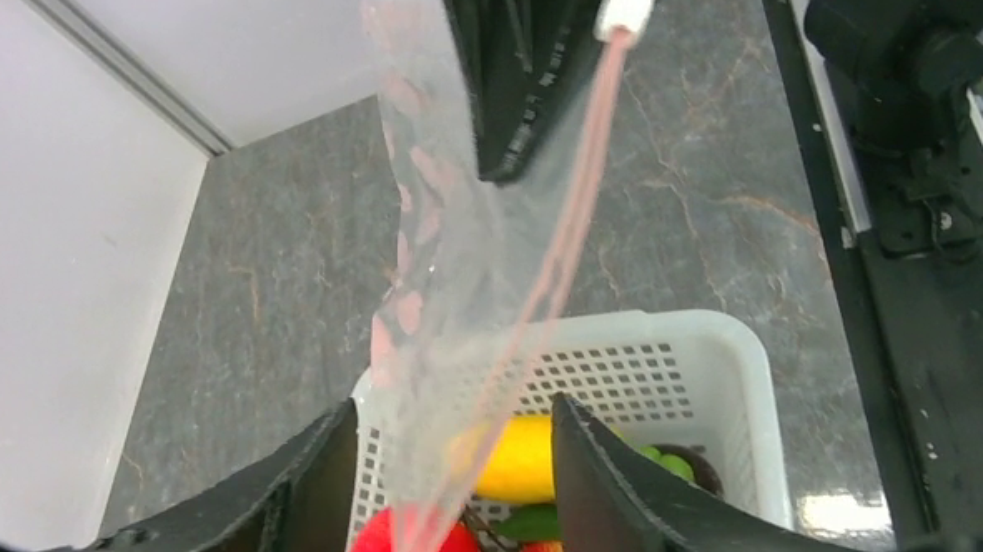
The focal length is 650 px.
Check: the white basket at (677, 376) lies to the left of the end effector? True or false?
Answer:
false
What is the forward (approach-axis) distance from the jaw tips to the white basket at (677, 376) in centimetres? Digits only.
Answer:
14.9
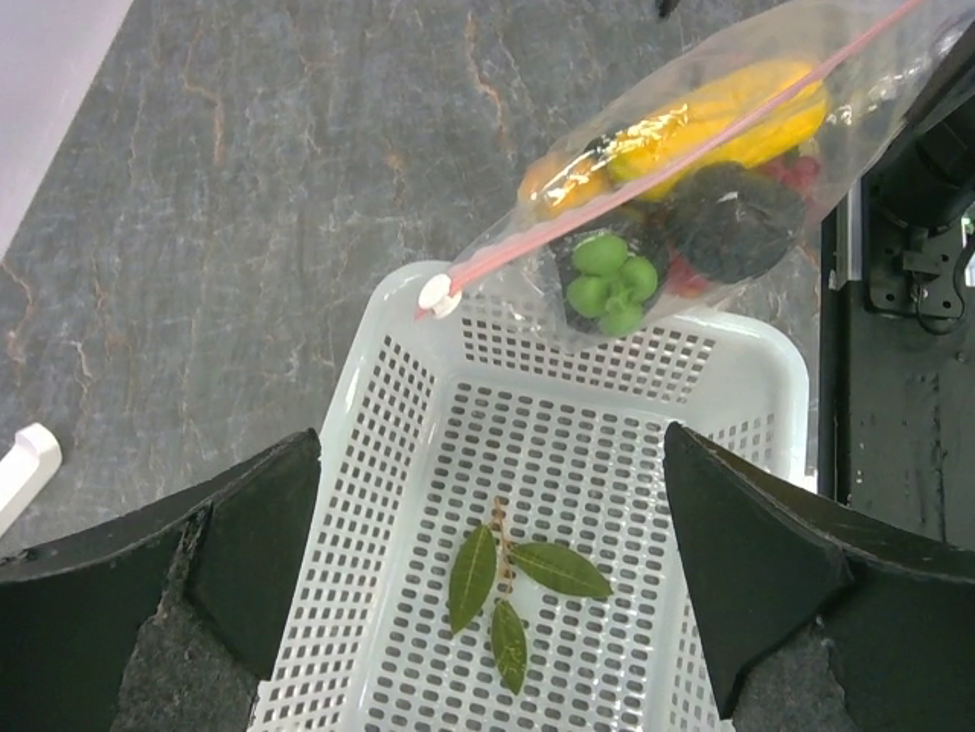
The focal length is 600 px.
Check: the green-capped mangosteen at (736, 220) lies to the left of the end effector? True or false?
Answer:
false
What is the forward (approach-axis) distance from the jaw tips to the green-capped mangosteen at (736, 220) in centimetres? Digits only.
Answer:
15.1
